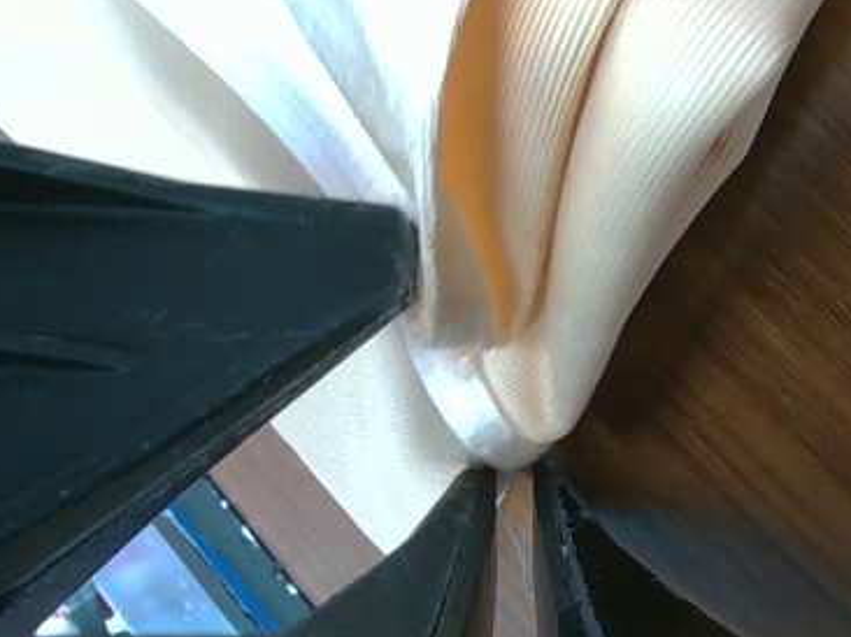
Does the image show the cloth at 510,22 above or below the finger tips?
above

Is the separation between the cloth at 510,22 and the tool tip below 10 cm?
yes

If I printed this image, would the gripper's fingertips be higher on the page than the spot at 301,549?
yes

